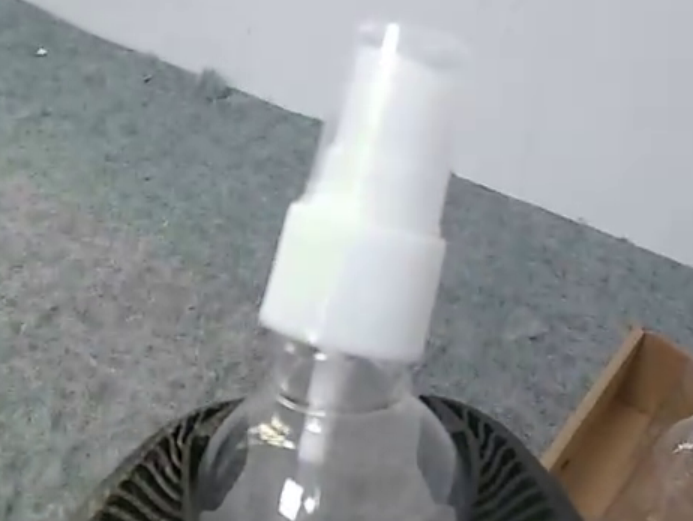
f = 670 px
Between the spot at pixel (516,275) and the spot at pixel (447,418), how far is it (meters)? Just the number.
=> 0.397
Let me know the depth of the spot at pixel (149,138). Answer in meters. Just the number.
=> 0.570
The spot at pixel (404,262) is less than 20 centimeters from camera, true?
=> Yes.
